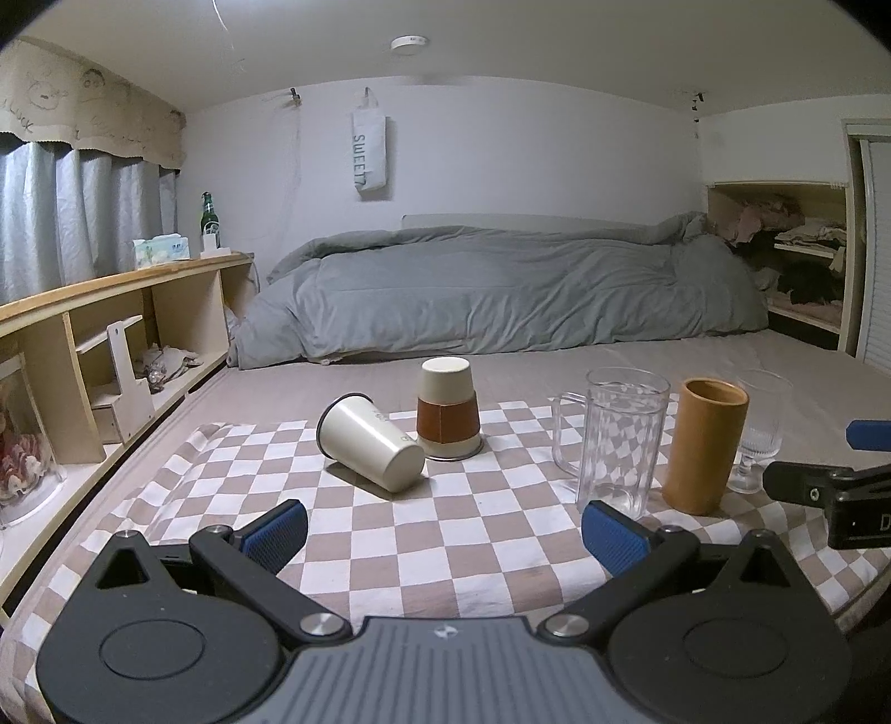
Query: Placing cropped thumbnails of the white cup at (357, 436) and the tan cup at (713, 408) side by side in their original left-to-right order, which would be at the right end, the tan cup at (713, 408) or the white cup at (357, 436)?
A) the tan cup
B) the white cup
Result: A)
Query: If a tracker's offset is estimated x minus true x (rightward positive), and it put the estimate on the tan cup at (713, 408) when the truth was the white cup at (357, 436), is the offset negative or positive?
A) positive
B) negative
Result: A)
